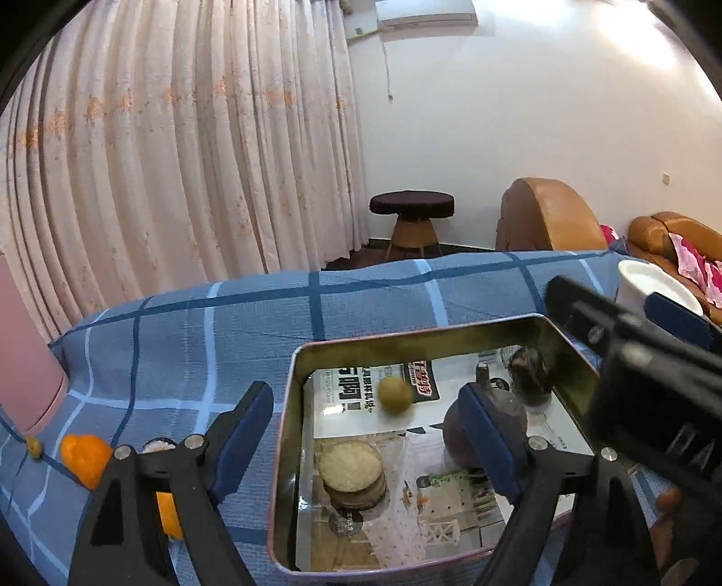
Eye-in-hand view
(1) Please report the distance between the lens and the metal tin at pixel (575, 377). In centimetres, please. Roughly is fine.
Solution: 15
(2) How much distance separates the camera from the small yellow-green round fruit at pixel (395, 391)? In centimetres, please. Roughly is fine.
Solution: 18
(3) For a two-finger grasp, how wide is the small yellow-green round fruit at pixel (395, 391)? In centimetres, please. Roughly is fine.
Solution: 2
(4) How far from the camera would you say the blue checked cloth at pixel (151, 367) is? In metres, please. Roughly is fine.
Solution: 0.22
